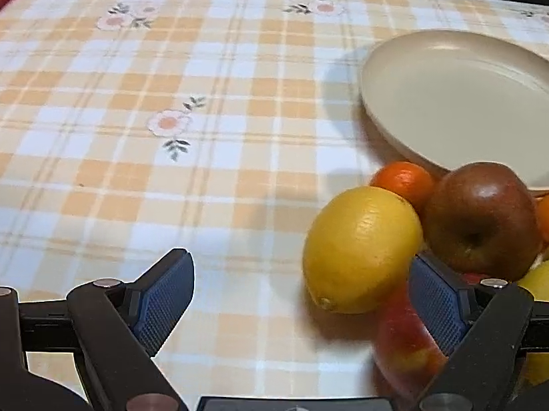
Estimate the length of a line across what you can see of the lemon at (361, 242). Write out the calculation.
Physical size: about 6.2 cm
Edges: (329, 310), (387, 191)
Size in pixels = sqrt((387 - 329)^2 + (310 - 191)^2) = 132 px
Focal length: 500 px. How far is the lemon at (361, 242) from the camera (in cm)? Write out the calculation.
Distance from the camera = focal length * physical size / size in pixels = 500 * 6.2 / 132 = 23.5 cm
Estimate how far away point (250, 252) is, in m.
0.27
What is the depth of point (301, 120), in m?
0.36
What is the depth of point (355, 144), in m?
0.34
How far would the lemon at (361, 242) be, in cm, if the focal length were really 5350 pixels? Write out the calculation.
Distance from the camera = focal length * physical size / size in pixels = 5350 * 6.2 / 132 = 251.3 cm
